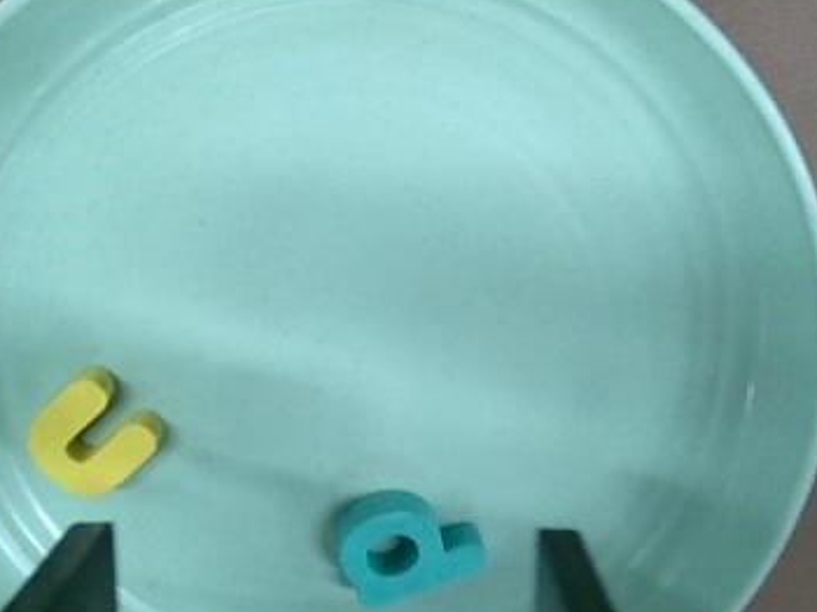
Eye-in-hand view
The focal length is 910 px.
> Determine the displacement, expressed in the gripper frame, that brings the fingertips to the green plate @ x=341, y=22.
0.1 centimetres to the right, then 10.0 centimetres up, then 2.8 centimetres forward
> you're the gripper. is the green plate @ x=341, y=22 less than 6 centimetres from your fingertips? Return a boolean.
false
